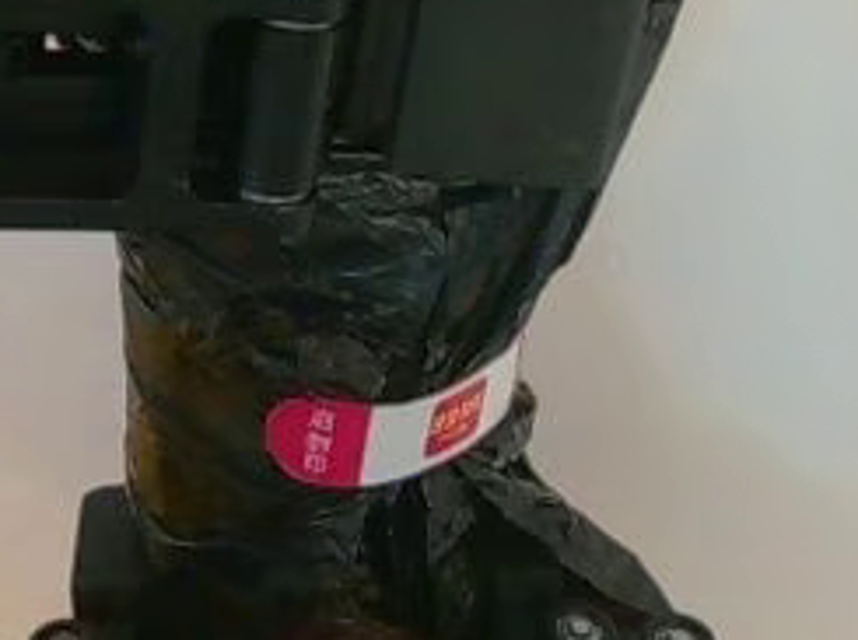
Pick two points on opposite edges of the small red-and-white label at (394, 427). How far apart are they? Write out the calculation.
Physical size: about 2.6 cm
Opposite edges: (274, 457), (508, 399)
Size in pixels = sqrt((508 - 274)^2 + (457 - 399)^2) = 241 px
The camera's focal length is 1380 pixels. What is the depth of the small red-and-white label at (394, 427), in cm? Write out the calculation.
Depth = focal length * physical size / size in pixels = 1380 * 2.6 / 241 = 14.9 cm
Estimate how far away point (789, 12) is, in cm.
18.8
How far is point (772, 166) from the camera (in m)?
0.195
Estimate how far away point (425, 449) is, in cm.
14.2
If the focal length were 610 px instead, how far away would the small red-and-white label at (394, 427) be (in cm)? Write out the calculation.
Depth = focal length * physical size / size in pixels = 610 * 2.6 / 241 = 6.6 cm
